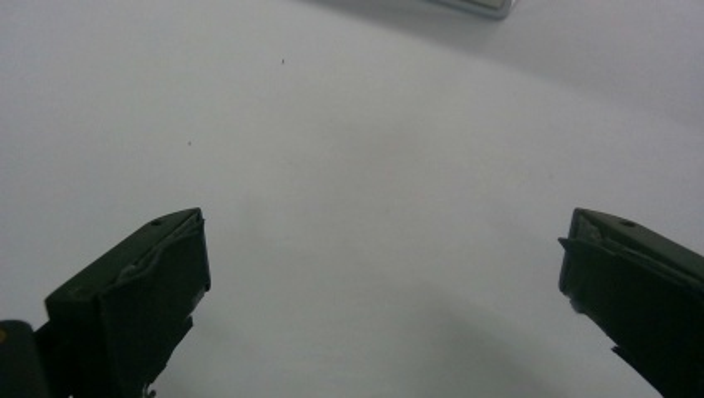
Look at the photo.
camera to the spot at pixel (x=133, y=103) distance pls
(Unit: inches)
7.4

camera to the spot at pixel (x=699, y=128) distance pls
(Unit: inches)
6.6

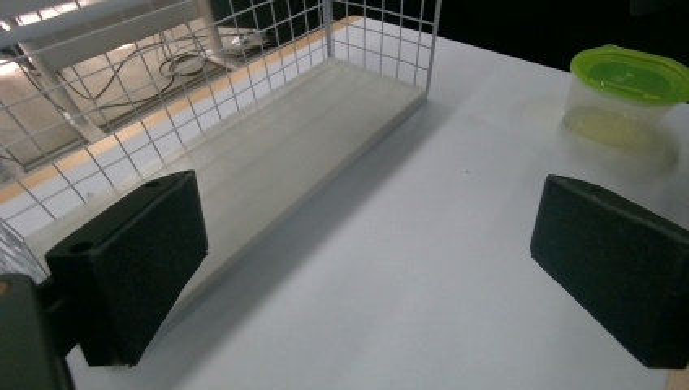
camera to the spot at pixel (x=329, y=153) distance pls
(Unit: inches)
13.4

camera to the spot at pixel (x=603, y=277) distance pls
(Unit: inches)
2.9

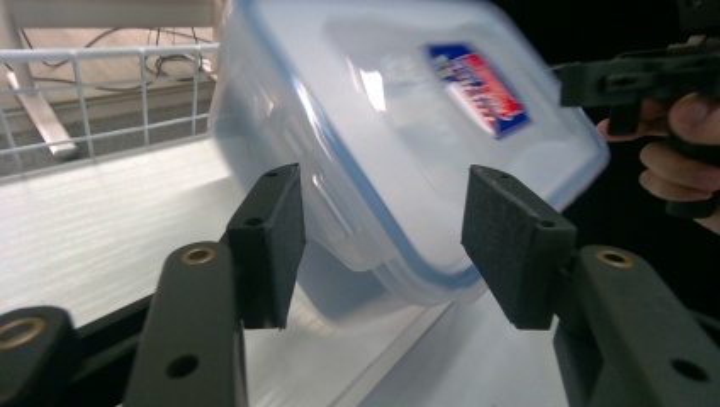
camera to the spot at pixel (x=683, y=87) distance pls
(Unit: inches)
7.7

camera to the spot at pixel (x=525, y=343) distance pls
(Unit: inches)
17.1

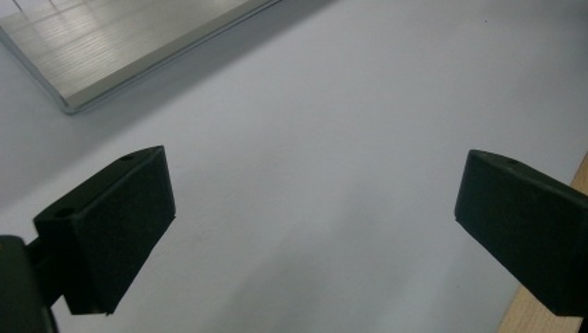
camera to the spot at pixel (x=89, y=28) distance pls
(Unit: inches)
9.8

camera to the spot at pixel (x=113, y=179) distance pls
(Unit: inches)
2.8

